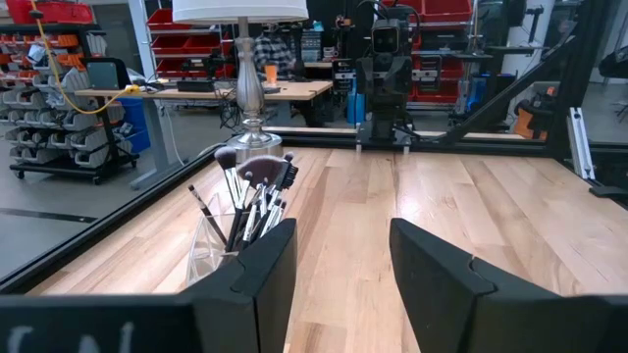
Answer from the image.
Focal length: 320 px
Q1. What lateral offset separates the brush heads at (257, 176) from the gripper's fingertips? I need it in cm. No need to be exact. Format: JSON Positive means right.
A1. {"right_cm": -7}

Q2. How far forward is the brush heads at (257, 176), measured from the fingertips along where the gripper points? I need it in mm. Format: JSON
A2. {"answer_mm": 199}

